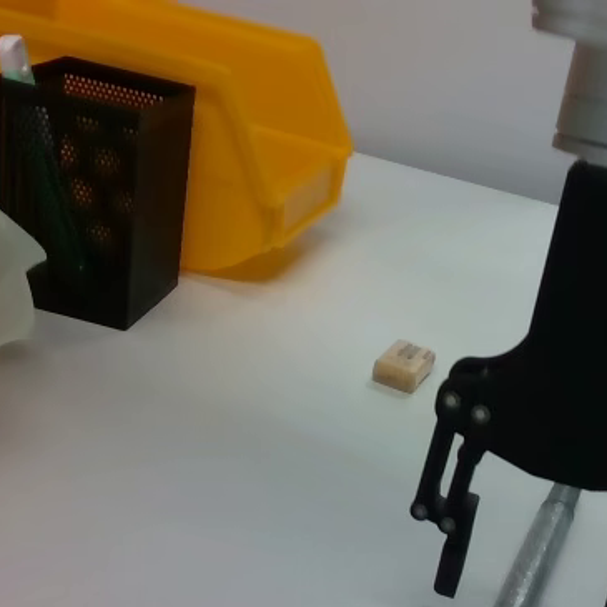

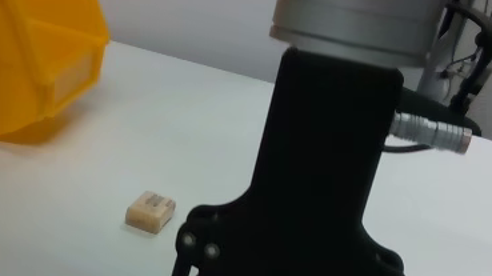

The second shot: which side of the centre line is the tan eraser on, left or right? Left
